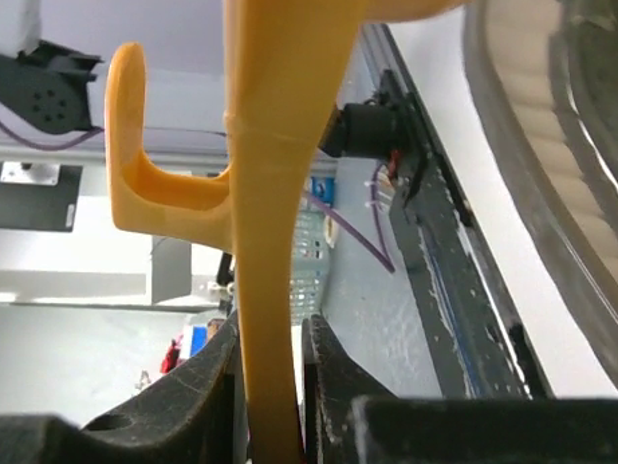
Is the scoop handle @ x=267, y=207 more distant from the camera than 0.1 m?
Nope
Tell me how far into the scene point x=480, y=451 sits, measured from the camera. In m, please. Answer in a sentence.
The depth of point x=480, y=451 is 0.033 m.
Find the distance between the scoop handle @ x=267, y=207 and point x=73, y=397. In m, please. Tell me briefly.
Straight-line distance, the scoop handle @ x=267, y=207 to point x=73, y=397: 3.444 m.
Let me check the distance from point x=550, y=32 to point x=480, y=451. In m, please. Answer in a sentence.
Point x=550, y=32 and point x=480, y=451 are 0.228 m apart.
Work out how far point x=47, y=125 is from the camera's viewpoint. In m, please. Answer in a sentence.
The distance between the camera and point x=47, y=125 comes out to 0.512 m.
